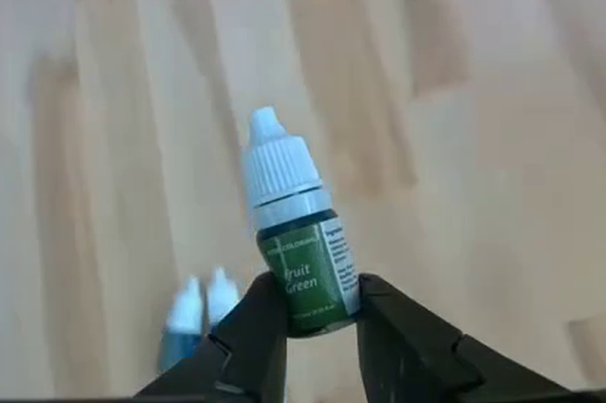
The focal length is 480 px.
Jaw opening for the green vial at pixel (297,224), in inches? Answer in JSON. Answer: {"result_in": 0.6}
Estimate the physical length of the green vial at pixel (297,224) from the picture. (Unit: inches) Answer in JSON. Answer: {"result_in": 1.9}
